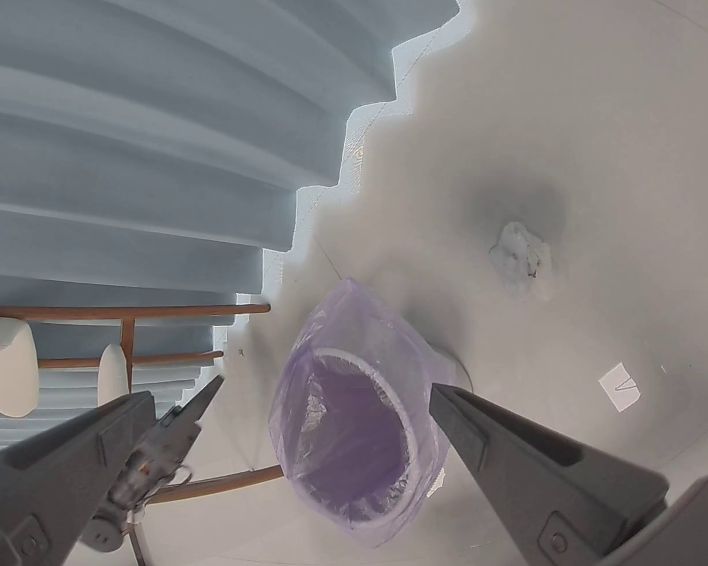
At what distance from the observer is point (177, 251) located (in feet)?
2.126

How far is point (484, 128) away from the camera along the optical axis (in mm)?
487

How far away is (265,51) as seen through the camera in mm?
403

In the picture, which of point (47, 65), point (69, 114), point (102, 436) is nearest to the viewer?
point (102, 436)

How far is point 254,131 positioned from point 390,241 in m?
0.340

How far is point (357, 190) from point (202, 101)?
387 mm

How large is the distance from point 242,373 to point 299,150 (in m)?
0.746

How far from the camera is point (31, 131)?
0.894ft

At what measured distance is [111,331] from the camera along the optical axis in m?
0.725

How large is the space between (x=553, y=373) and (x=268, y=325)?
2.366 ft

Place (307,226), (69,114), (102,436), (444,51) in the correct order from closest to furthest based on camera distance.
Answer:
(102,436) → (69,114) → (444,51) → (307,226)

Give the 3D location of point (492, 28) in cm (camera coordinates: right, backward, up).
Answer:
(29.6, -45.3, 47.7)

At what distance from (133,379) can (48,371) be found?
0.294 m

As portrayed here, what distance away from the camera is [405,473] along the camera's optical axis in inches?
11.18

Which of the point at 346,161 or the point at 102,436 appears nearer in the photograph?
the point at 102,436

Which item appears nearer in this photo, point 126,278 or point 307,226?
point 126,278

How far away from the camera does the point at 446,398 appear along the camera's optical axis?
9.9 cm

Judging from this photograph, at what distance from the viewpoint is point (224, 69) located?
39.6cm

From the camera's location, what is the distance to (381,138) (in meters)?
0.636

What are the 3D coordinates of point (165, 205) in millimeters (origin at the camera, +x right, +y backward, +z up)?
(-359, -492, 146)

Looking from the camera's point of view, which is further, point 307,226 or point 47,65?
point 307,226

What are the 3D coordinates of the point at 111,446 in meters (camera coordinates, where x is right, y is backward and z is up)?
(-0.064, -0.061, -0.048)

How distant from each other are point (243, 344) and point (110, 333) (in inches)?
16.97
